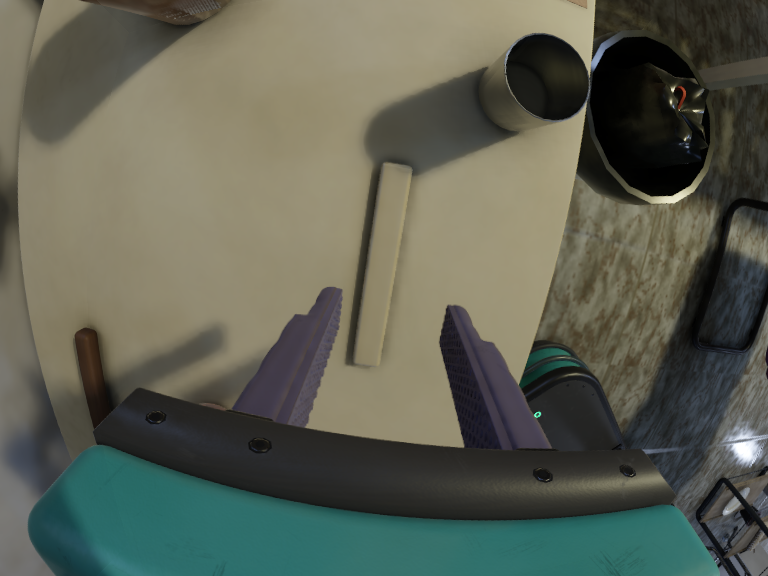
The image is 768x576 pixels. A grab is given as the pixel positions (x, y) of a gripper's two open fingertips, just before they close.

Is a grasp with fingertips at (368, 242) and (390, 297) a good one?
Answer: No

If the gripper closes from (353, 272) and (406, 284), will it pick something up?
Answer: Yes

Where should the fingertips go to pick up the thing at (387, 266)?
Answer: [[349, 265], [409, 274]]

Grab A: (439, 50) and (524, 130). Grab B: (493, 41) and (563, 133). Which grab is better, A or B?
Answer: B

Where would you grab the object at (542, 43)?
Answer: [[497, 37], [561, 137]]

